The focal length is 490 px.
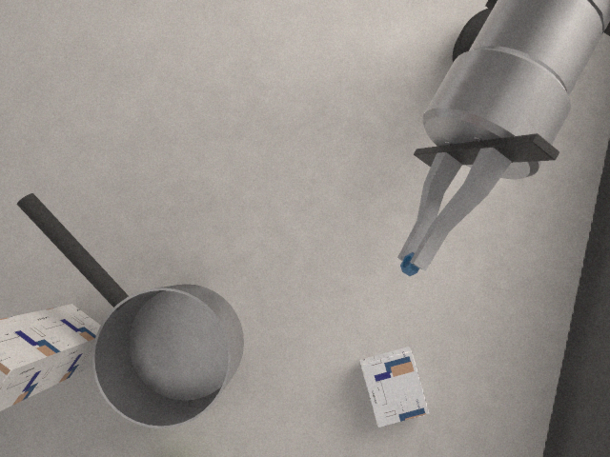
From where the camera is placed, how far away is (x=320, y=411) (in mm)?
685

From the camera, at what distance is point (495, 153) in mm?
289

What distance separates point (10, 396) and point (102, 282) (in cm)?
15.0

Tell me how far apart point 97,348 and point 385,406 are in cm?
37.4

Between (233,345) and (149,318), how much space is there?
154 mm

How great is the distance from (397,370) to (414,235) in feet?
1.25

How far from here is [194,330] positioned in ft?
2.29

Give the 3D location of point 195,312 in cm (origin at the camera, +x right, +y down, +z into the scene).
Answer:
(-15.3, 11.9, 69.9)

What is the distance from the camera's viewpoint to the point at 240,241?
27.65 inches

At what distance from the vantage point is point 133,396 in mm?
656

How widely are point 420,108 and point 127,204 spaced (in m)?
0.44

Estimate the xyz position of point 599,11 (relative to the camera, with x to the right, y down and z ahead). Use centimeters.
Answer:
(18.4, -13.6, 29.9)

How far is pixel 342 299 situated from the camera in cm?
68.9

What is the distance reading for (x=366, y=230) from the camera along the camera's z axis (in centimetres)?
69.0

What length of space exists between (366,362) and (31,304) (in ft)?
1.58

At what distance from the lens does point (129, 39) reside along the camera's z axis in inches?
28.55

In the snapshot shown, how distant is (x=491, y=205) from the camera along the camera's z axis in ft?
2.23

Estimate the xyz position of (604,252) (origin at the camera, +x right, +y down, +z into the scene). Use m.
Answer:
(0.418, 0.034, 0.665)
